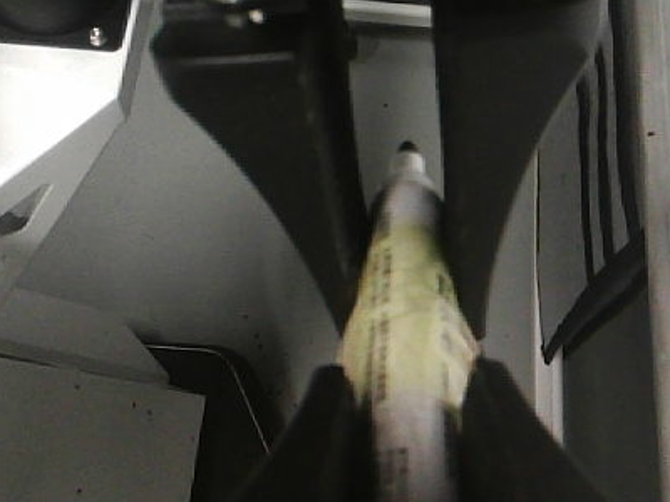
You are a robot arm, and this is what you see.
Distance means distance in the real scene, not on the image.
Point (205, 357) and point (267, 412) sit about 0.121 m from each other.
When point (622, 280) and point (267, 412) are compared by distance to the camera, the closer is point (622, 280).
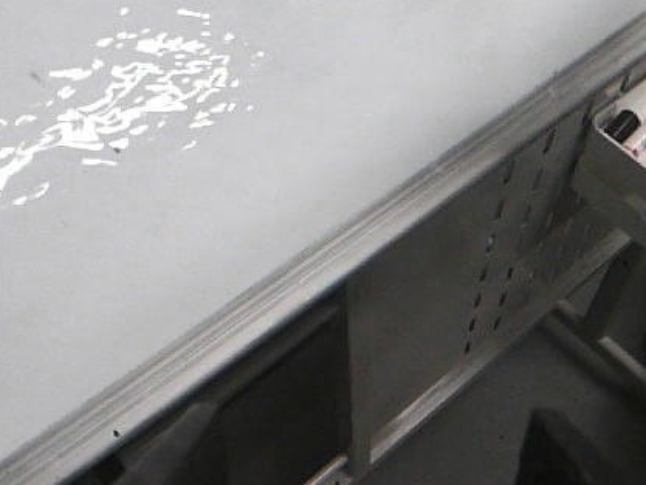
Point (53, 422) and point (552, 93) sit about 0.250 m from each other.
When point (626, 257) and point (552, 93) are compared by distance to the camera, the closer is point (552, 93).
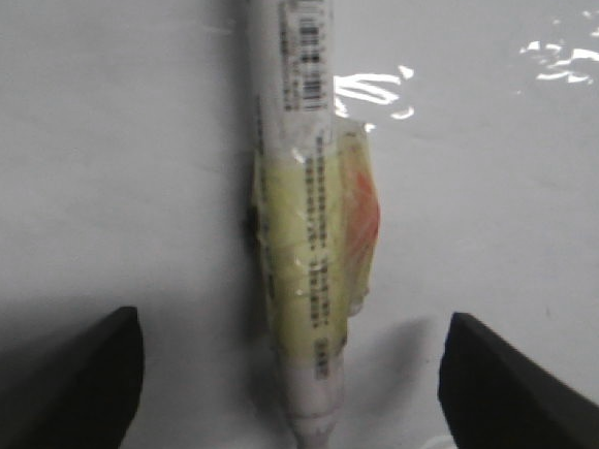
Point (456, 399) and point (586, 9) sit about 0.096 m from each other.
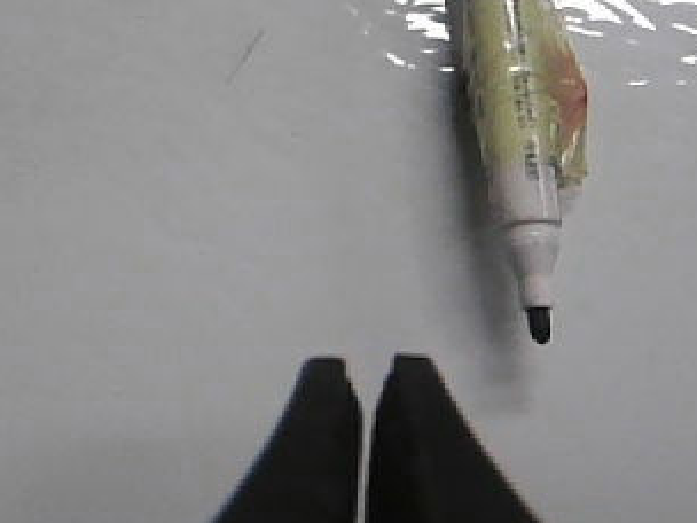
Point (539, 104) and point (347, 141) sit about 0.052 m from each other.
